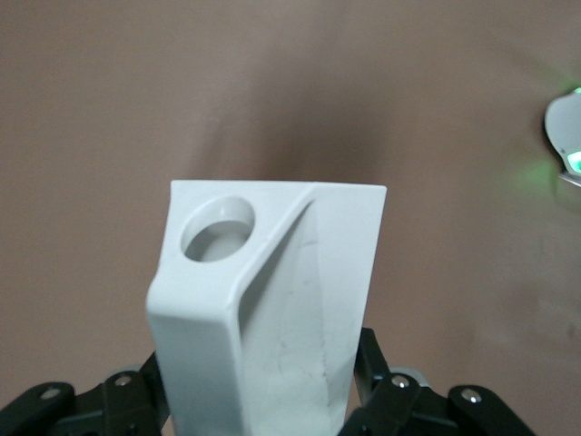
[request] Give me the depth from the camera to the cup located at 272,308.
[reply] Around 12.2 cm
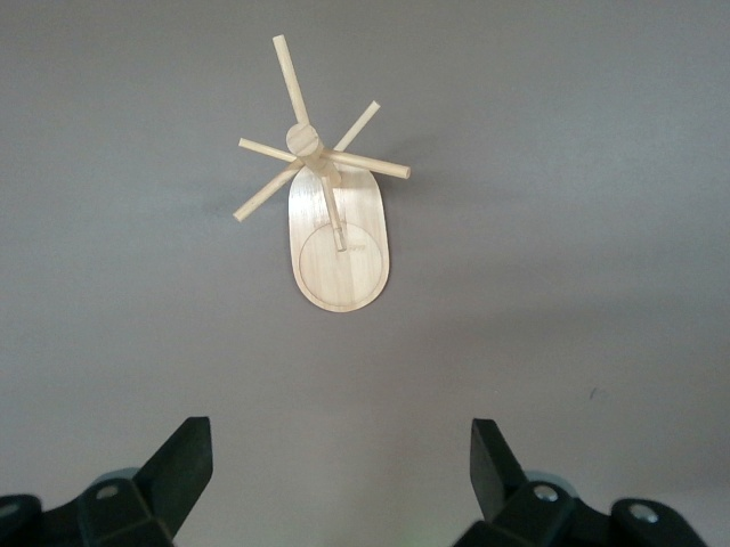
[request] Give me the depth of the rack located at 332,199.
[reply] Around 46.5 cm
